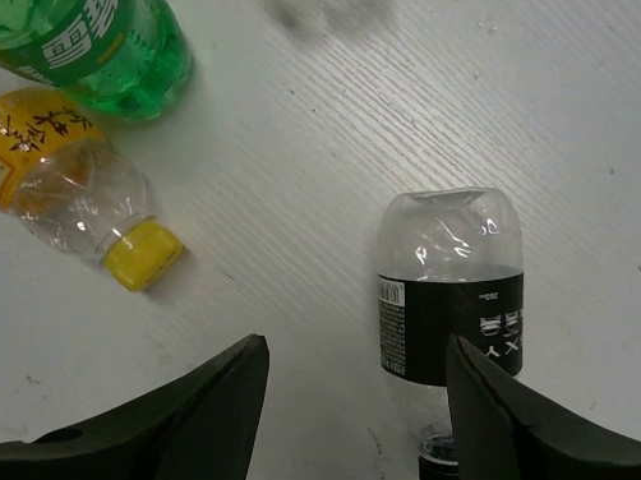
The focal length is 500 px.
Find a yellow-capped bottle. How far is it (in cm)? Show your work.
Position in the image: (42, 162)
Endpoints: (26, 225), (96, 126)
Size in the image = sqrt((96 - 26)^2 + (225 - 126)^2) = 121 px
Real size ≈ 5.3 cm
Depth = focal length * real size / size in the image = 500 * 5.3 / 121 = 21.9 cm
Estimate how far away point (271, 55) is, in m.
0.24
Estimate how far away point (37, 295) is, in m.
0.26
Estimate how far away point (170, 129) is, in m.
0.25
